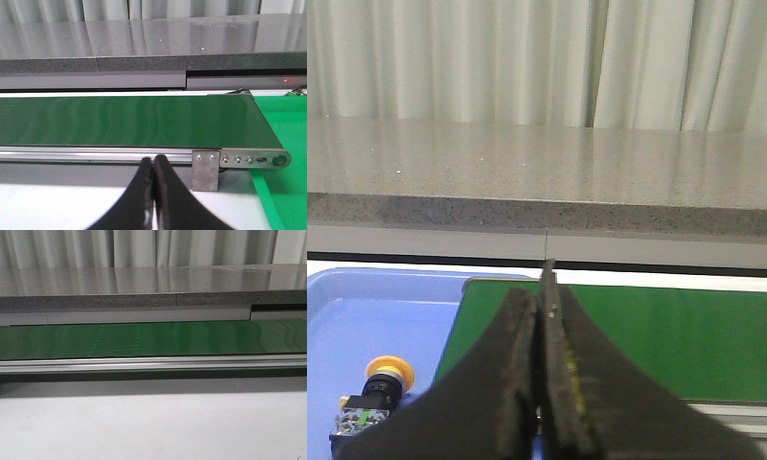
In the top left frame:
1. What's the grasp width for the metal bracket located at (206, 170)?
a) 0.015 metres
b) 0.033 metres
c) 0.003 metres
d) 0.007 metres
b) 0.033 metres
